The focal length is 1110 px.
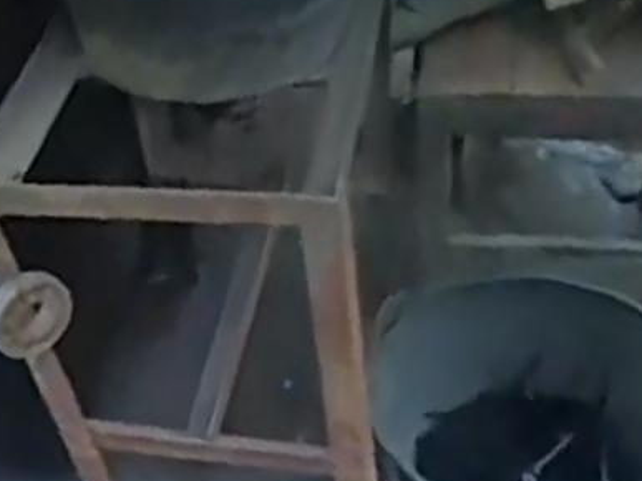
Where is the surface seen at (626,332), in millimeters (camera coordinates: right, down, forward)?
(402, 121, 1466)

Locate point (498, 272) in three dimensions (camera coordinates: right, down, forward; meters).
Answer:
(0.251, 0.046, 1.574)

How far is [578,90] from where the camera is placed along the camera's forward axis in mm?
1416

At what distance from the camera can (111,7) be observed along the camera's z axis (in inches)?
43.16

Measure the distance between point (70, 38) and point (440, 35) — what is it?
22.24 inches

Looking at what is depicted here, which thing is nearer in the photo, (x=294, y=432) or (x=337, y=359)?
(x=337, y=359)

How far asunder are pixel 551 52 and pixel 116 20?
2.037 ft

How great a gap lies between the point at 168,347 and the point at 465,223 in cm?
53.8

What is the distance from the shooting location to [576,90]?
4.658 ft

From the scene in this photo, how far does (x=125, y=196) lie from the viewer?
3.332 feet

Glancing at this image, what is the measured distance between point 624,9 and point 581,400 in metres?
0.521

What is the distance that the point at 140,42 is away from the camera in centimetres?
113.5

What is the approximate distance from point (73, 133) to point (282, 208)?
2.256 feet

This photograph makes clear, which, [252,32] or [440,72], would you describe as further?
[440,72]

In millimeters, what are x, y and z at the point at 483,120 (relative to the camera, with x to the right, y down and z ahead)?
(208, -154, 1423)

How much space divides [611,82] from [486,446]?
52.5 cm

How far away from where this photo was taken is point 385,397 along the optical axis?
1532 mm

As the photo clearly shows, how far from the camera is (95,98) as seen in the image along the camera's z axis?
1.558 meters

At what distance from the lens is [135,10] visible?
1.090 meters

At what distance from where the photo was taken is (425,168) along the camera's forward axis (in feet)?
4.805

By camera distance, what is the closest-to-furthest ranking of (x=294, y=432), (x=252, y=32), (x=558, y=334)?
(x=252, y=32) < (x=558, y=334) < (x=294, y=432)

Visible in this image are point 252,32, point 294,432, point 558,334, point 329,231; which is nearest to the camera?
point 329,231
